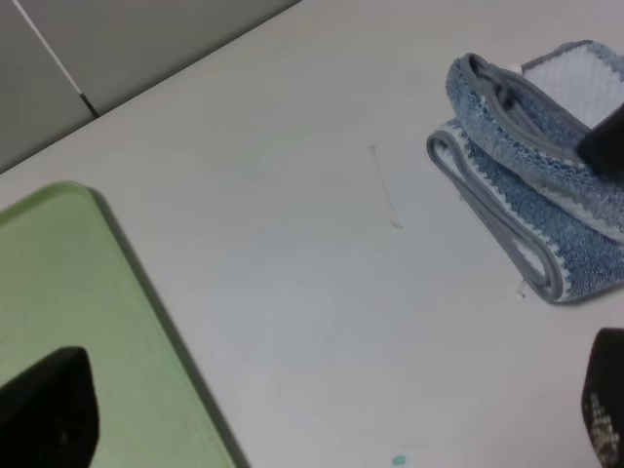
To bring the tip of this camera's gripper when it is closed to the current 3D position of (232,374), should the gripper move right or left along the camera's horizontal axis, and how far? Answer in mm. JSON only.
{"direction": "left", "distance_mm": 65}

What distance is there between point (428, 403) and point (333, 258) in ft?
0.434

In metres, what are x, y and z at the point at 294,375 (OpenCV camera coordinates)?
(-0.016, 0.100, 0.431)

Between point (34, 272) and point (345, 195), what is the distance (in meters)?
0.271

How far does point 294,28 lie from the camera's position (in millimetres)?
604

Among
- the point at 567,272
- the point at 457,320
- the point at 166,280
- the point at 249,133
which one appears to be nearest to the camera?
the point at 567,272

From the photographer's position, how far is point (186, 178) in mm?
533

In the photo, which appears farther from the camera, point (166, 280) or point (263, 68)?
point (263, 68)

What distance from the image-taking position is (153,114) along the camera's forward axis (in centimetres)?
57.5

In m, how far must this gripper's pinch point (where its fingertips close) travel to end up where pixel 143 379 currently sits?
0.038

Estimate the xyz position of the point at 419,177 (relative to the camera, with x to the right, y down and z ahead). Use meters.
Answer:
(0.087, -0.050, 0.497)

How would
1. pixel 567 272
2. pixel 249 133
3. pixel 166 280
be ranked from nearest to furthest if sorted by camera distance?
pixel 567 272, pixel 166 280, pixel 249 133

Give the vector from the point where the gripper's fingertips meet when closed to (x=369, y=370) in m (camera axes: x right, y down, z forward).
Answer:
(0.034, 0.065, 0.301)

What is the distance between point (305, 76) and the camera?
57.2 cm

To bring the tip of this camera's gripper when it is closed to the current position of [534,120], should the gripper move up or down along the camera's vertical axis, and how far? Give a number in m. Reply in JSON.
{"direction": "up", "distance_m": 0.112}

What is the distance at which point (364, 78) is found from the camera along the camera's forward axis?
1.835 feet

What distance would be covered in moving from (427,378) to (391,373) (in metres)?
0.025

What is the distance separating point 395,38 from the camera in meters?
0.578

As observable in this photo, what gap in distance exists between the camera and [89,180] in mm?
547

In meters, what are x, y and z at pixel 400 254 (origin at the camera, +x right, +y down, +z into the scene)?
(0.066, 0.013, 0.465)

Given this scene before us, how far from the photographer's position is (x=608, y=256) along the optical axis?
0.373 m

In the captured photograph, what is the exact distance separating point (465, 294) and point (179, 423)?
22.7 centimetres

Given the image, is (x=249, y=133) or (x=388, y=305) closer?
(x=388, y=305)

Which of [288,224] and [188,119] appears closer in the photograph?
[288,224]

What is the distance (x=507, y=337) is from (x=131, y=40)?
0.420m

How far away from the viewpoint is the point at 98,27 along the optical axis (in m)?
0.527

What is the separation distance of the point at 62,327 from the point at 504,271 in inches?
13.68
